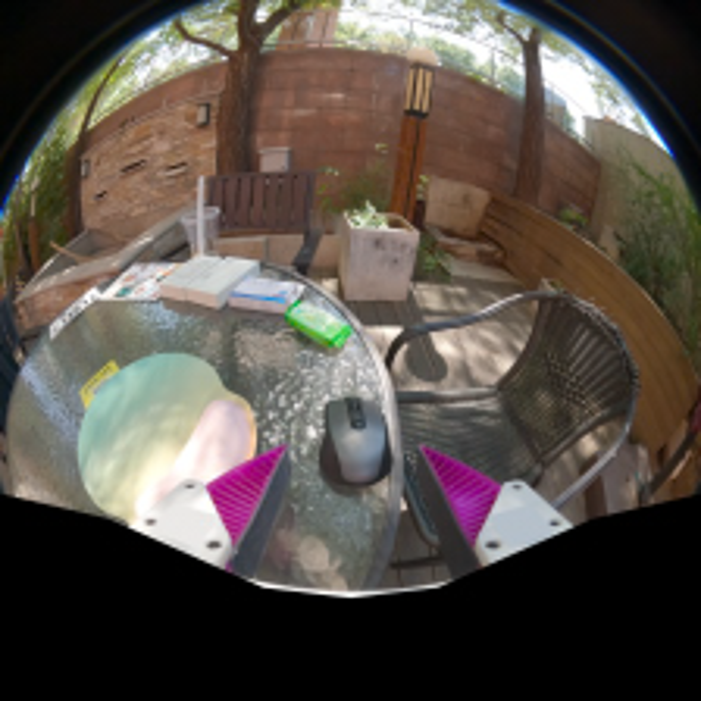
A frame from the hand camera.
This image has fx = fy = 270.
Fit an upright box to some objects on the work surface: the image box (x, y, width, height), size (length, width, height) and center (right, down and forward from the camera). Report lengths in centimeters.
1. gray computer mouse: [319, 397, 72, 91]; [8.0, 5.9, 3.0]; [0.3, 8.1, 23.4] cm

